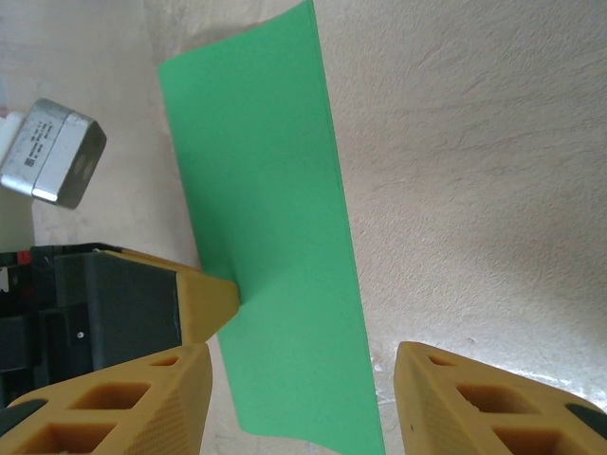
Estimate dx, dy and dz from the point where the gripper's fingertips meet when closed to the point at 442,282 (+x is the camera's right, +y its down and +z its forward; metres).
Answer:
(0.046, -0.015, 0.030)

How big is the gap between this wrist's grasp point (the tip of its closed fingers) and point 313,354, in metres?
0.087

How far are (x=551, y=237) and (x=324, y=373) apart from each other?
114 mm

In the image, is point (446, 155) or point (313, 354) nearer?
point (446, 155)

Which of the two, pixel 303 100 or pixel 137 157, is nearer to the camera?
pixel 303 100

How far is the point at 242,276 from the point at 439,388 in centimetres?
14.9

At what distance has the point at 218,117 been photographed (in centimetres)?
19.3

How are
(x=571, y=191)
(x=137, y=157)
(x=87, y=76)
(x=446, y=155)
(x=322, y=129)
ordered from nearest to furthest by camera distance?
(x=571, y=191) < (x=446, y=155) < (x=322, y=129) < (x=137, y=157) < (x=87, y=76)

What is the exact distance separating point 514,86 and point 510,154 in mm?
18

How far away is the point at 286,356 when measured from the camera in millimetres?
192

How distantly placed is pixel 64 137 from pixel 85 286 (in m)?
0.069

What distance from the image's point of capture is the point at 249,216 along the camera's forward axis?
191 millimetres

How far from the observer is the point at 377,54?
0.124 meters

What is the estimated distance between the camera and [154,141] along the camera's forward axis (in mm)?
248

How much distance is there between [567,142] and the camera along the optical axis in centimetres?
9.3

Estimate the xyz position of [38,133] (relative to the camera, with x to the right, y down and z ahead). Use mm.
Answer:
(-115, -40, 162)

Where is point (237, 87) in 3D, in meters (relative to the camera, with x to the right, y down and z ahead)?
(-0.030, -0.066, 0.178)

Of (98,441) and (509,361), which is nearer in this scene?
(98,441)

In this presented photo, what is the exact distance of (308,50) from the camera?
145mm

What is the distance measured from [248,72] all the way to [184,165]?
81mm

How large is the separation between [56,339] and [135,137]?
0.548ft

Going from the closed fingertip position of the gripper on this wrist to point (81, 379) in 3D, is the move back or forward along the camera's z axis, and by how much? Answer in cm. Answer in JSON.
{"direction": "back", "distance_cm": 2.2}

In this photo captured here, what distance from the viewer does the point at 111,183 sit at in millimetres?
318

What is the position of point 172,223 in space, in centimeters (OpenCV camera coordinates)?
(-8.7, -0.1, 25.2)

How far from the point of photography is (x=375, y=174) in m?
0.134

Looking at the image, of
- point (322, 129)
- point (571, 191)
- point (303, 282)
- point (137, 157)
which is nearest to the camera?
point (571, 191)

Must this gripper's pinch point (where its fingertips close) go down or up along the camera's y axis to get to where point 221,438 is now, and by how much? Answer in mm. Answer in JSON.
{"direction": "down", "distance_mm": 118}
